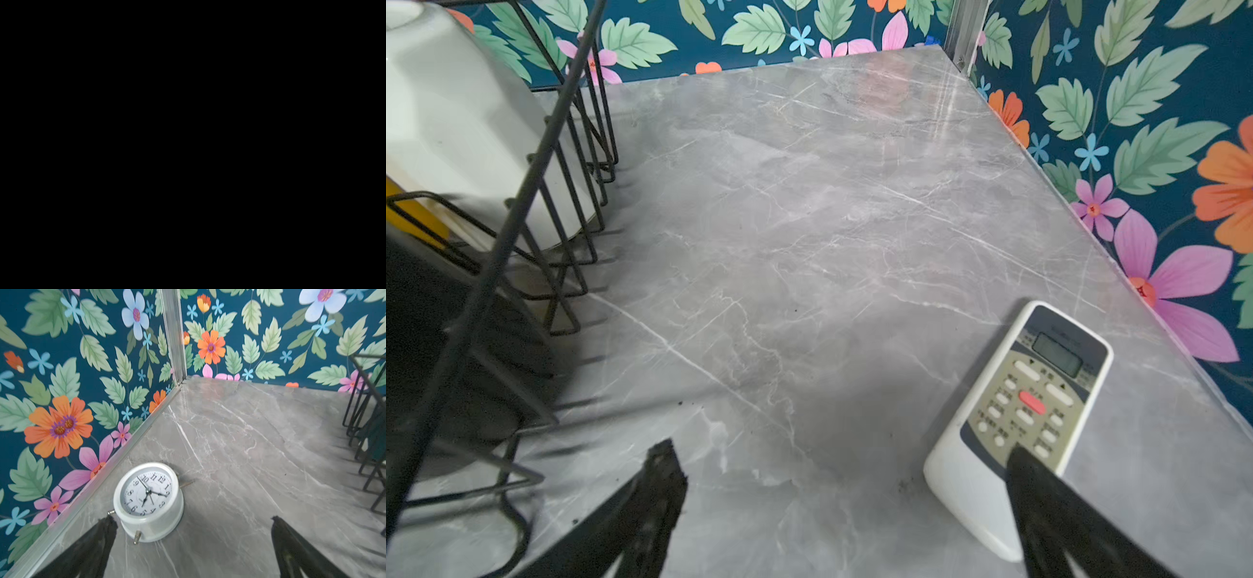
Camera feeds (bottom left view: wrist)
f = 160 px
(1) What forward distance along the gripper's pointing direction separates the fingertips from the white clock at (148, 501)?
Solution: 83 mm.
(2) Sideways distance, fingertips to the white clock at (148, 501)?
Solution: Left: 52 mm.
